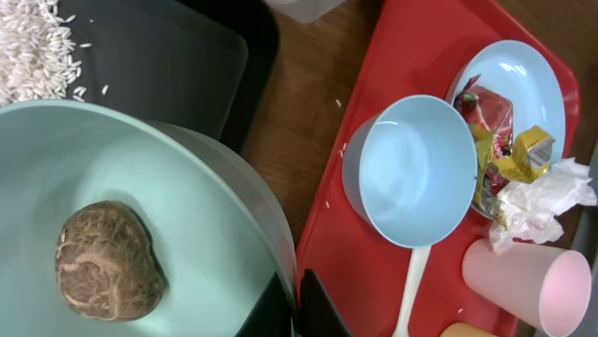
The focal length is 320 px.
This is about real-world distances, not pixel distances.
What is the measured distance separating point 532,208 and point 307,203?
22.4 cm

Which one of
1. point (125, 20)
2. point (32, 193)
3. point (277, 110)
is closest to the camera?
point (32, 193)

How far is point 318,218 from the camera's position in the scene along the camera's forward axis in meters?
0.267

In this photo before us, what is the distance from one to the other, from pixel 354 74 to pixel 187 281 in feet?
0.720

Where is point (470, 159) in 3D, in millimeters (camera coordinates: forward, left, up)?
(268, -144, 8)

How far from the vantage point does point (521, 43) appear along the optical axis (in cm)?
32.3

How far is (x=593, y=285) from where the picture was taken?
0.378 metres

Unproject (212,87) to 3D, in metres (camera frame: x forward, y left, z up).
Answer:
(0.228, 0.062, 0.058)

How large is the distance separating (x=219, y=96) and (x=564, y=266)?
1.062 ft

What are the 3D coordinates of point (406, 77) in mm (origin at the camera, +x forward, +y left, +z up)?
(296, -99, 84)

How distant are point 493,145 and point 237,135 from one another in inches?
8.17

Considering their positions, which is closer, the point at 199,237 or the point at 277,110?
the point at 199,237

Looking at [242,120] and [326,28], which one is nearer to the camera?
[242,120]

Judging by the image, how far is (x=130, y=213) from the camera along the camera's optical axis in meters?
0.112

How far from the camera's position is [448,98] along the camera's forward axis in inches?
11.99

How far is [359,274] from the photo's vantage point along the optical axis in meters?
0.286

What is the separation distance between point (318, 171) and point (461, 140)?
12.4cm

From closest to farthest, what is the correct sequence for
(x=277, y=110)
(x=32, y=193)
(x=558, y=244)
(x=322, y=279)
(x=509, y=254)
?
(x=32, y=193), (x=277, y=110), (x=322, y=279), (x=509, y=254), (x=558, y=244)

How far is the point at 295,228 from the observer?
0.262 meters

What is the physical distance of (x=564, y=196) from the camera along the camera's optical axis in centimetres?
29.7

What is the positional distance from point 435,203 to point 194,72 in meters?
0.226

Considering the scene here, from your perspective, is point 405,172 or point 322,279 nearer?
point 322,279

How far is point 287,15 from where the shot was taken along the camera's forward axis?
0.249 meters
